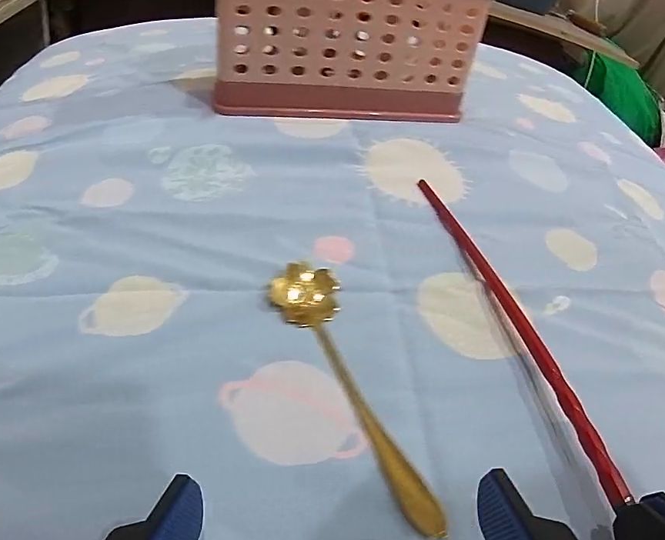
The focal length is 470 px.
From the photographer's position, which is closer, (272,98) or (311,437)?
(311,437)

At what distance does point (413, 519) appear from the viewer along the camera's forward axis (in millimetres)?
130

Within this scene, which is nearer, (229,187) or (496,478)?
(496,478)

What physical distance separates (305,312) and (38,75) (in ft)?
1.293

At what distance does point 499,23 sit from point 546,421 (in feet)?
2.862

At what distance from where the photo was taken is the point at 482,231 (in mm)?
244

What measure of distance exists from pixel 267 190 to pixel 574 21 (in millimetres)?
1043

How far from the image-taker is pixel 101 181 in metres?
0.240

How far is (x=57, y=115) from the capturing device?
0.980 feet

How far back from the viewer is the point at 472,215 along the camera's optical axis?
253mm

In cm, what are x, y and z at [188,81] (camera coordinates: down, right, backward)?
(-15.6, -11.3, -34.9)

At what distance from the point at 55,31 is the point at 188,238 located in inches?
30.11

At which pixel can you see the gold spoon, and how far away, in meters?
(352, 391), 0.165 meters

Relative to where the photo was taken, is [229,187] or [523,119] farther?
[523,119]

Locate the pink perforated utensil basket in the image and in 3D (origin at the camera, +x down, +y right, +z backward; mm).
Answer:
[348,37], at (-153, 10, -282)

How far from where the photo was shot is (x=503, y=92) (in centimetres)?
41.8

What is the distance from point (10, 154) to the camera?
0.259 m

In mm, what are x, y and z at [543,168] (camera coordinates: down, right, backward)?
(-77, 149, -310)

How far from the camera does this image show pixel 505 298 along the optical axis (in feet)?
0.674
